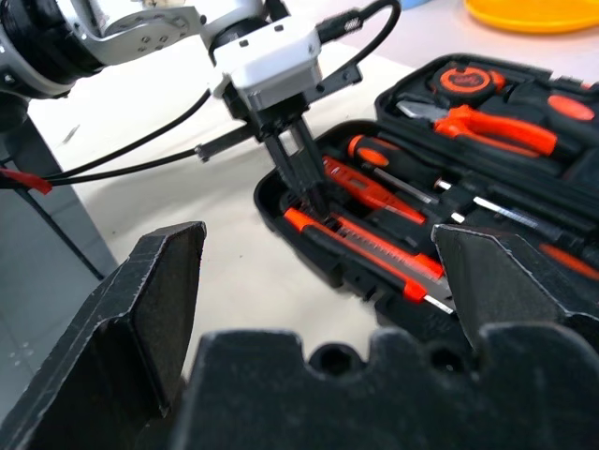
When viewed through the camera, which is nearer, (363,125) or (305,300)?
(305,300)

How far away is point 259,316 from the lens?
0.24 metres

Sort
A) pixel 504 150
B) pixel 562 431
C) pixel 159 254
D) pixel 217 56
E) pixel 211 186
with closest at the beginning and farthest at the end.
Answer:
1. pixel 562 431
2. pixel 159 254
3. pixel 217 56
4. pixel 504 150
5. pixel 211 186

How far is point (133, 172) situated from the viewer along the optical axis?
1.215ft

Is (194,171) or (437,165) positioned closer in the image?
(437,165)

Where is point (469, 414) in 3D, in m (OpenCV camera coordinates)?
(0.019, 0.021, 0.041)

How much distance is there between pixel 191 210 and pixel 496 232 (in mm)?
277

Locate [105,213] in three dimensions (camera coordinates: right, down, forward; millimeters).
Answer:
(-175, -10, 338)

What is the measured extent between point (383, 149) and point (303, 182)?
8.3cm

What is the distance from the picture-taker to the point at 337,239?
251mm

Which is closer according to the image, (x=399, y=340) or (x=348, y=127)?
(x=399, y=340)

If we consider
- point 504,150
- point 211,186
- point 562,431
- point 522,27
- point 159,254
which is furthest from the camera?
point 522,27

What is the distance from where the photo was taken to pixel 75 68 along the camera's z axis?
242 millimetres

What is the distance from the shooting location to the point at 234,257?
27.9 centimetres

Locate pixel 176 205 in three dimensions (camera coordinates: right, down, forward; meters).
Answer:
(-0.106, -0.016, 0.328)

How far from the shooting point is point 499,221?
236 millimetres

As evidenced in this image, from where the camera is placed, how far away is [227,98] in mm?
235

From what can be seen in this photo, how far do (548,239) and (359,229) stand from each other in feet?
0.37

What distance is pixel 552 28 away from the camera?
15.86 inches

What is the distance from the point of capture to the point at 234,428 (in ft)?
0.13

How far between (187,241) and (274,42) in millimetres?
137

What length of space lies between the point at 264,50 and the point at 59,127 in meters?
0.40
